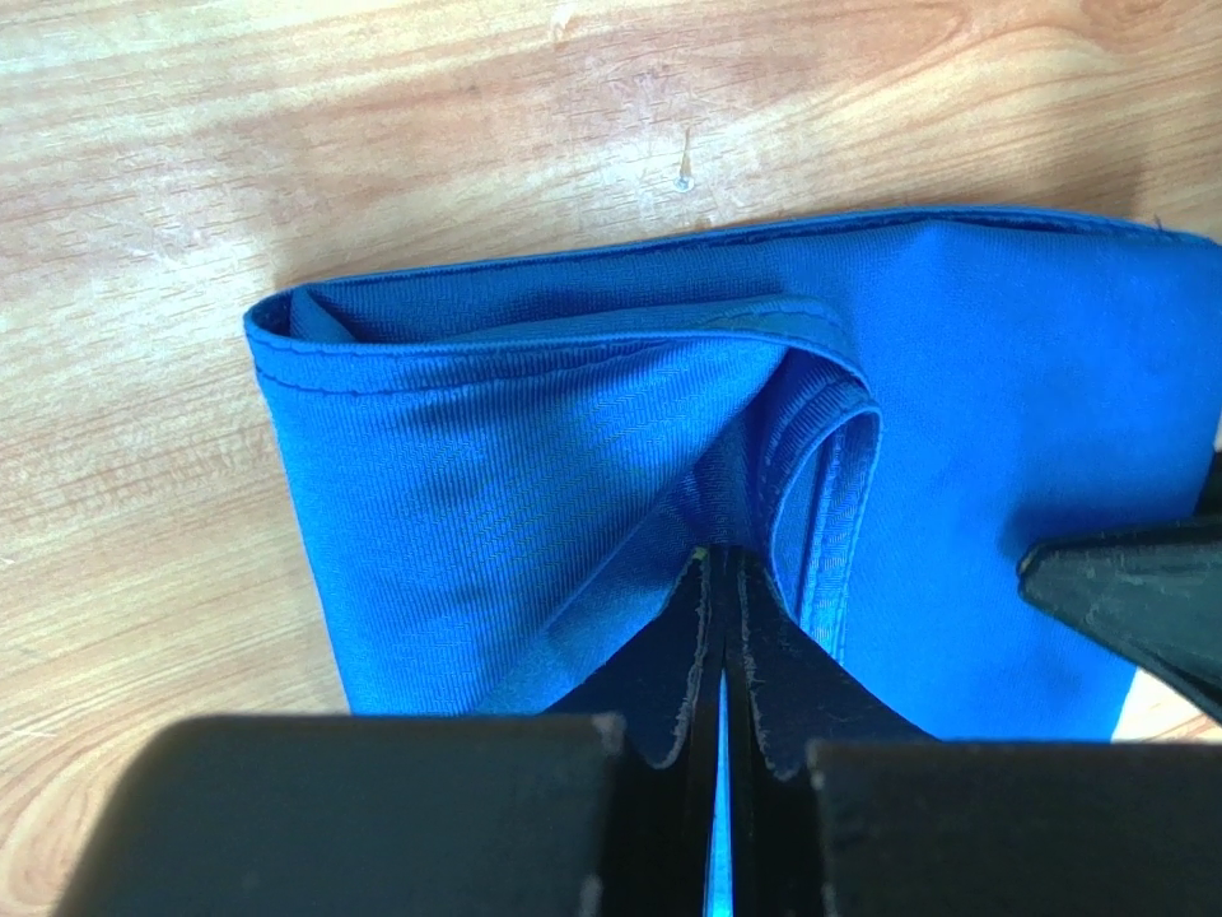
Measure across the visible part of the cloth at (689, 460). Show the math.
Physical span ≈ 15.1 cm
Endpoints: (278, 444), (1202, 481)
Apparent span = √((1202 - 278)² + (481 - 444)²) = 925 px
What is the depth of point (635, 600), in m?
0.132
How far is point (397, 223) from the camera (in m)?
0.114
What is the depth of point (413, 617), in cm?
12.1
